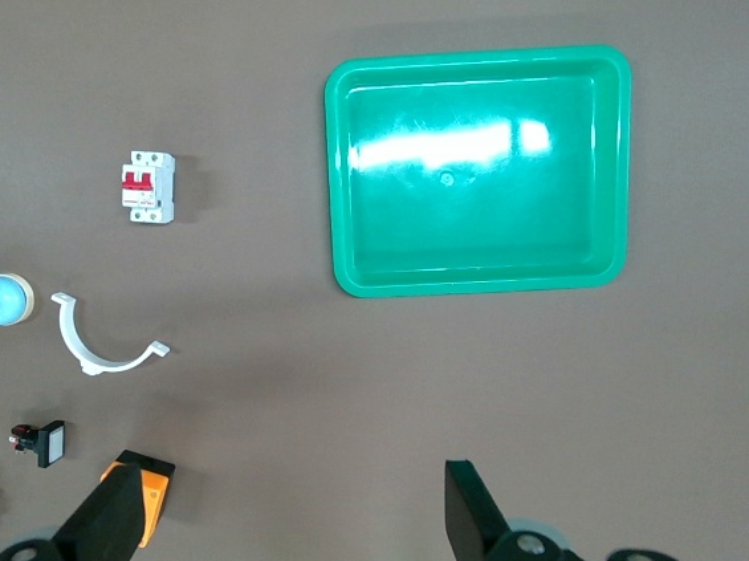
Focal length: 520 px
[request] Would you mind estimating how wide the green tray at (479, 163) is?
[reply] 33.1 cm
